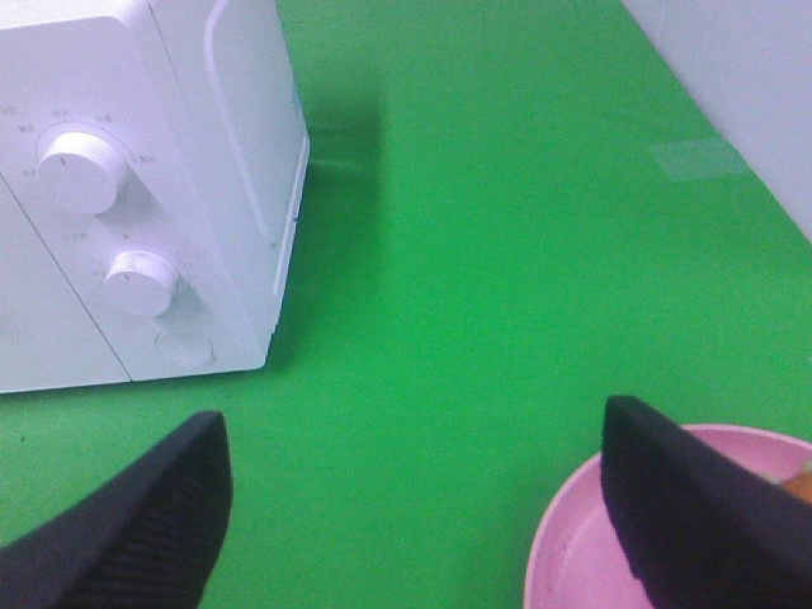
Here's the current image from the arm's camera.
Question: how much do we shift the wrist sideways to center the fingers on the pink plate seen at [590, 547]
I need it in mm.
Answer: Probably 97mm to the right.

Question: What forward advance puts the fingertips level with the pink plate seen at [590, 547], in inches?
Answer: About 6.0in, forward only.

